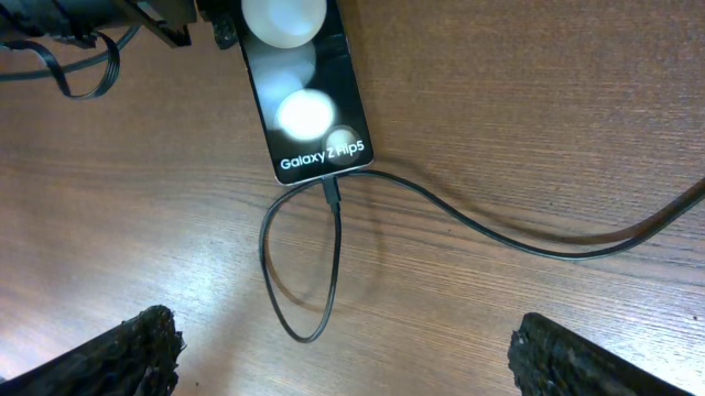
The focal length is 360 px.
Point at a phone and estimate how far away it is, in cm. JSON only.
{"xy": [290, 29], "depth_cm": 23.4}
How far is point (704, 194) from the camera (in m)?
0.187
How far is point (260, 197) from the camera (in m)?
0.309
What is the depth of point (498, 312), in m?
0.244
